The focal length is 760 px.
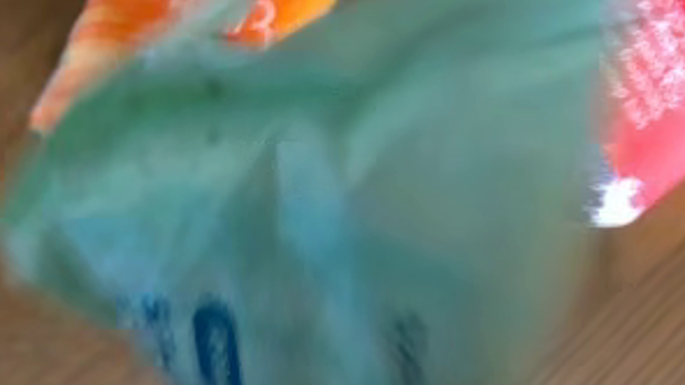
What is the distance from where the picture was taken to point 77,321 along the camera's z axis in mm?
197

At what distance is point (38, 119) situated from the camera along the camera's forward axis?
0.185m

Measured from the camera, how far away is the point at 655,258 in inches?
8.41

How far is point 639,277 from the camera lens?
0.700 feet

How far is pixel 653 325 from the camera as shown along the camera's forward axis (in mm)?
214

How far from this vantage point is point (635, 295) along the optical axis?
0.699ft

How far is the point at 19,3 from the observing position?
193 mm
